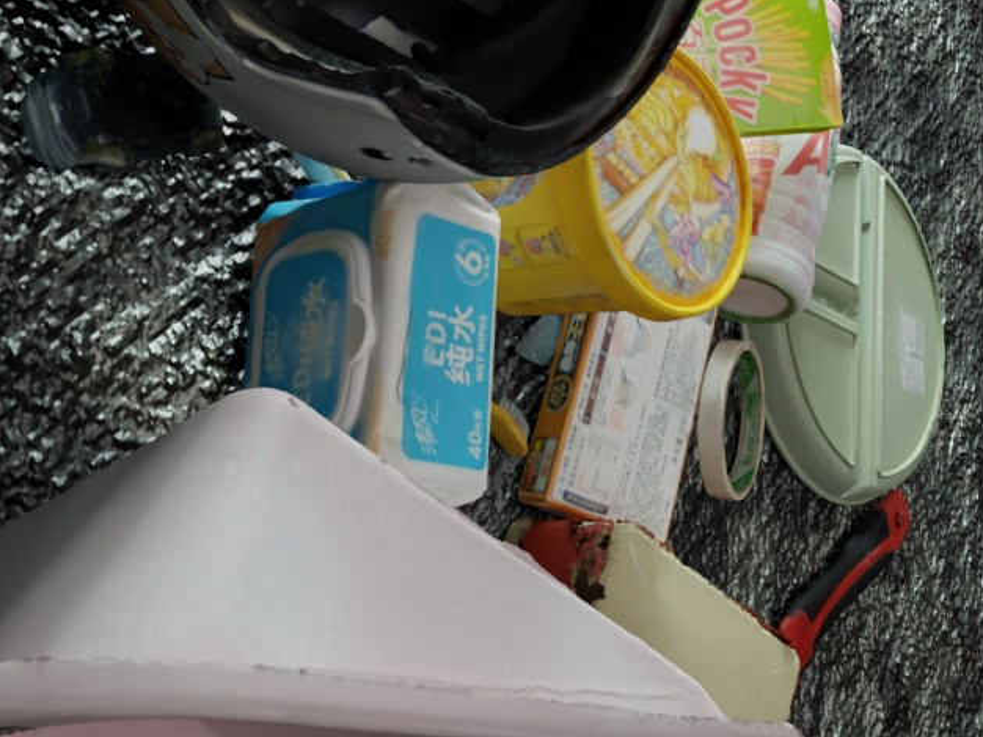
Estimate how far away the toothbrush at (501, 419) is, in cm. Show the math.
Edge pixels: (317, 162), (524, 452)
Physical span parallel to the image plane ≈ 15.6 cm
Apparent span = √((524 - 317)² + (452 - 162)²) = 356 px
Focal length ≈ 1440 px
Depth = focal length · physical span / apparent span = 1440 · 15.6 / 356 = 63.1 cm
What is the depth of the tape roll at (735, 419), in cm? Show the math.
Edge pixels: (730, 339), (730, 501)
Physical span parallel to the image plane ≈ 8.7 cm
Apparent span = 501 - 339 = 162 px
Depth = focal length · physical span / apparent span = 1440 · 8.7 / 162 = 77.3 cm
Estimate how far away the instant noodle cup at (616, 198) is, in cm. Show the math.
Edge pixels: (473, 185), (749, 185)
Physical span parallel to the image plane ≈ 12.2 cm
Apparent span = 749 - 473 = 276 px
Depth = focal length · physical span / apparent span = 1440 · 12.2 / 276 = 63.7 cm
